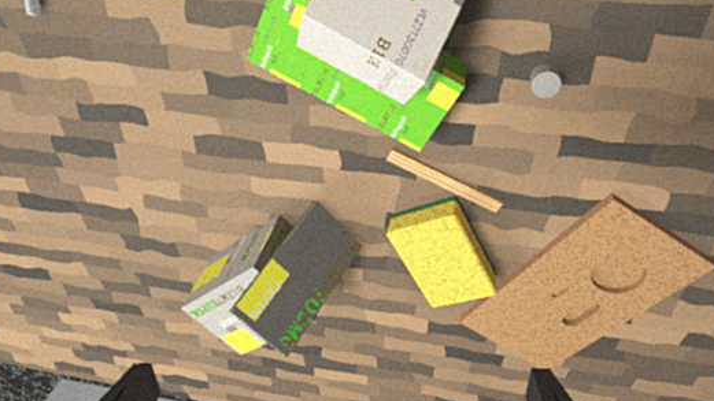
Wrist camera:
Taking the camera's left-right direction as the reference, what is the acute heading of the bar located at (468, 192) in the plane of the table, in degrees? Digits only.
23
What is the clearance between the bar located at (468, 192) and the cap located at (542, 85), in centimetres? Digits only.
10
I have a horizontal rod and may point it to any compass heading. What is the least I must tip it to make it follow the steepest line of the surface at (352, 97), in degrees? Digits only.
0
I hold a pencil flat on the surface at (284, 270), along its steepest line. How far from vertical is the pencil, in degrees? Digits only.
29
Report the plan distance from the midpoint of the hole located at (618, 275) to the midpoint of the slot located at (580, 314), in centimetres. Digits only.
6
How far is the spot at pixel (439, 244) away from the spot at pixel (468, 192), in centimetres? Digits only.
5
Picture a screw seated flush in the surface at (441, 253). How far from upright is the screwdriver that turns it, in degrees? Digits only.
0
